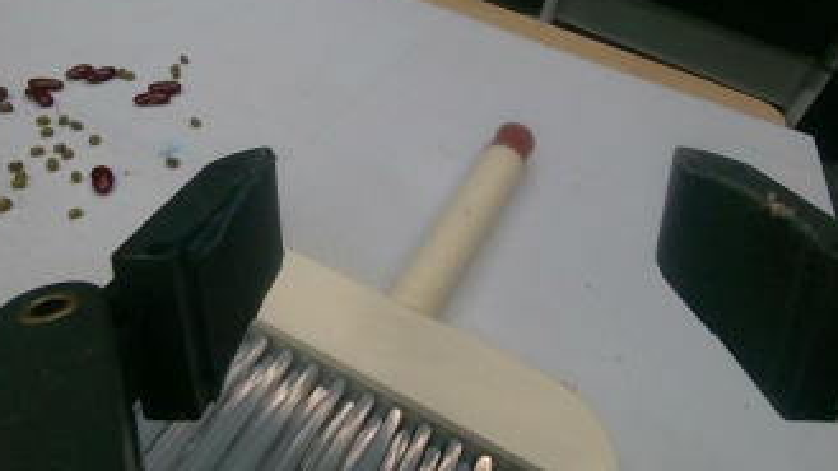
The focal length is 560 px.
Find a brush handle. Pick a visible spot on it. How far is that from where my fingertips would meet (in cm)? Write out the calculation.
Where the fingertips would meet: pixel (470, 197), depth ≈ 11.2 cm
Brush handle: pixel (436, 266), depth ≈ 23.2 cm
Ahead = object depth − fingertip depth = 23.2 − 11.2 = 12.0 cm
Right of the fingertips ≈ -0.5 cm
Down from the fingertips ≈ 3.6 cm
Straight-line distance = √(ahead² + right² + down²) = √(12.0² + (-0.5)² + 3.6²) = 12.5 cm
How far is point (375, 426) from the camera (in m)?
0.177
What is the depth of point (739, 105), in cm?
45.3
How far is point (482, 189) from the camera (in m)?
0.271
